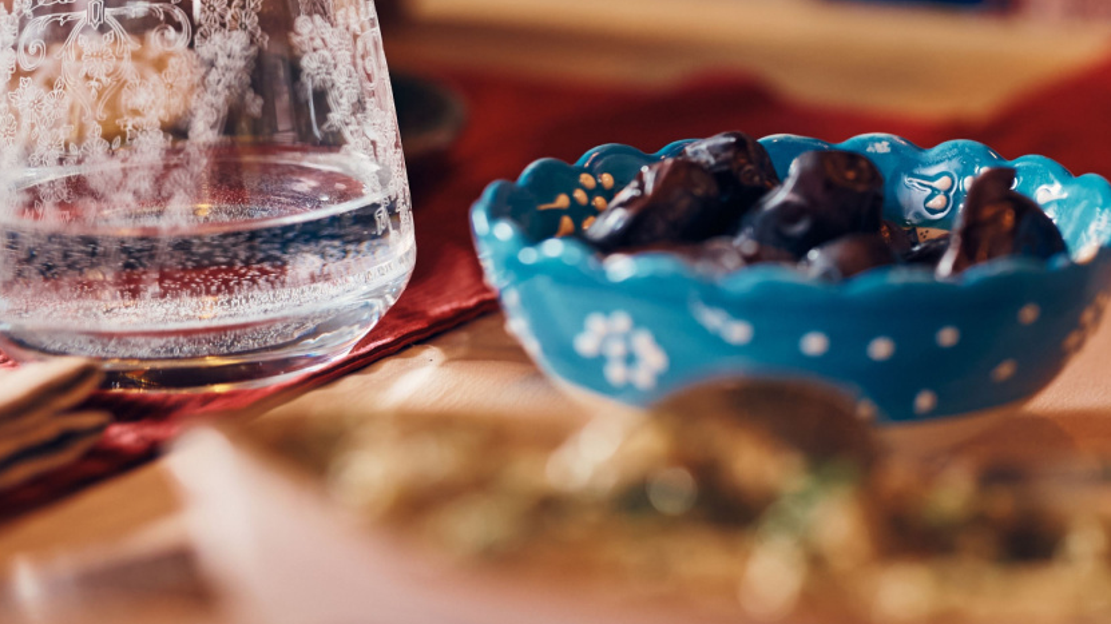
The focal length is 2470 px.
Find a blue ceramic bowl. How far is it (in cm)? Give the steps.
Pixel: (796, 310)
Opposite edges: (488, 277), (1108, 291)
Span in pixels = √((1108 − 488)² + (291 − 277)²) = 620 px
Actual span ≈ 13.3 cm
Depth = focal length × actual span ÷ span in pixels = 2470 × 13.3 ÷ 620 = 53.0 cm
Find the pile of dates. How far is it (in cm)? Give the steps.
Pixel: (808, 214)
Opposite edges: (610, 205), (1058, 229)
Span in pixels = √((1058 − 610)² + (229 − 205)²) = 449 px
Actual span ≈ 10.2 cm
Depth = focal length × actual span ÷ span in pixels = 2470 × 10.2 ÷ 449 = 56.1 cm
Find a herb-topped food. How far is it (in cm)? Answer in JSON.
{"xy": [776, 517], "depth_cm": 42.2}
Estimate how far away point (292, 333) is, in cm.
59.4
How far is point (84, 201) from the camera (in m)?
0.57
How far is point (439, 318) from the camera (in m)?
0.66
